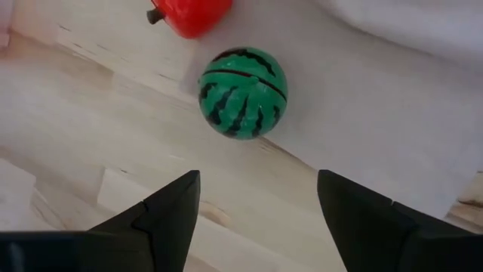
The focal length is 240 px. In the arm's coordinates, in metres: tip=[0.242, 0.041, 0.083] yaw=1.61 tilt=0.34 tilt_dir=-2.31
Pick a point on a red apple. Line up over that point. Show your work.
Red apple: at (192, 14)
Where the gripper would land: (282, 146)
Error right in the picture ≈ -0.058 m
Error up in the picture ≈ 0.094 m
Picture right, in the arm's axes = (cos(yaw), sin(yaw)) = (cos(1.61), sin(1.61)) = (-0.039, 0.999)
Picture up, in the arm's axes = (-sin(yaw), cos(yaw)) = (-0.999, -0.039)
Move = error right × picture right + error up × picture up = -0.058 × (-0.039, 0.999) + 0.094 × (-0.999, -0.039) = (-0.092, -0.062) m
New position = tip + move = (0.242, 0.041) + (-0.092, -0.062) = (0.150, -0.021) m
Distance to move = √((-0.092)² + (-0.062)²) = 0.111 m
Lined up before moving (within 0.02 m)? 0.111 ≥ 0.02, so no
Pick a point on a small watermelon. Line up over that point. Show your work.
Small watermelon: at (243, 93)
Where the gripper would land: (282, 146)
Error right in the picture ≈ -0.019 m
Error up in the picture ≈ 0.041 m
Picture right, in the arm's axes = (cos(yaw), sin(yaw)) = (cos(1.61), sin(1.61)) = (-0.039, 0.999)
Picture up, in the arm's axes = (-sin(yaw), cos(yaw)) = (-0.999, -0.039)
Move = error right × picture right + error up × picture up = -0.019 × (-0.039, 0.999) + 0.041 × (-0.999, -0.039) = (-0.040, -0.021) m
New position = tip + move = (0.242, 0.041) + (-0.040, -0.021) = (0.202, 0.020) m
Distance to move = √((-0.040)² + (-0.021)²) = 0.045 m
Lined up before moving (within 0.02 m)? 0.045 ≥ 0.02, so no
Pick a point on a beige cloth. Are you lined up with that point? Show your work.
Beige cloth: at (392, 113)
Where the gripper would land: (282, 146)
Error right in the picture ≈ 0.081 m
Error up in the picture ≈ 0.028 m
Picture right, in the arm's axes = (cos(yaw), sin(yaw)) = (cos(1.61), sin(1.61)) = (-0.039, 0.999)
Picture up, in the arm's axes = (-sin(yaw), cos(yaw)) = (-0.999, -0.039)
Move = error right × picture right + error up × picture up = 0.081 × (-0.039, 0.999) + 0.028 × (-0.999, -0.039) = (-0.031, 0.080) m
New position = tip + move = (0.242, 0.041) + (-0.031, 0.080) = (0.211, 0.121) m
Distance to move = √((-0.031)² + 0.080²) = 0.086 m
Lined up (within 0.02 m)? 0.086 ≥ 0.02, so no
